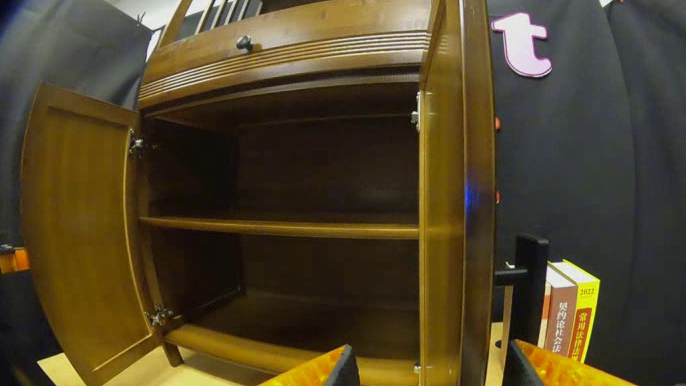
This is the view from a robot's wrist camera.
* **measured depth of the spot at pixel (582, 203):** 76.1 cm.
* **the spot at pixel (222, 130) observed depth:** 83.0 cm.
* **the spot at pixel (393, 275) depth (from camera):** 74.3 cm.
